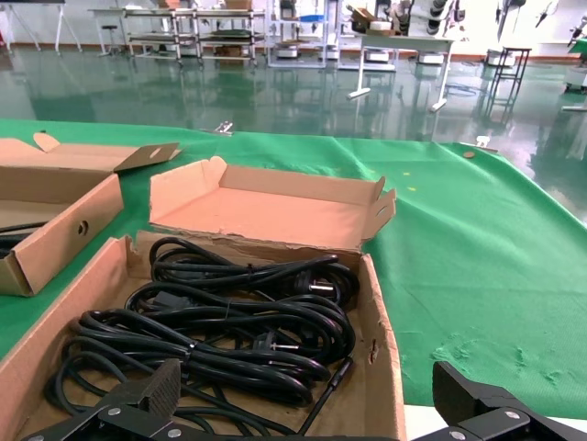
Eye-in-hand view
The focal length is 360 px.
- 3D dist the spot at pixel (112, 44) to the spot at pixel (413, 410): 5.43 m
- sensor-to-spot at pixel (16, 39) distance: 4.72 m
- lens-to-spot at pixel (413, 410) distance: 0.25 m
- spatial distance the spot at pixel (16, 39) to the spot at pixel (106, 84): 2.26 m
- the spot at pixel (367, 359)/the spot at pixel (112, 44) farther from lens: The spot at pixel (112, 44)
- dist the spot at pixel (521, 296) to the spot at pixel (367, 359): 0.19 m
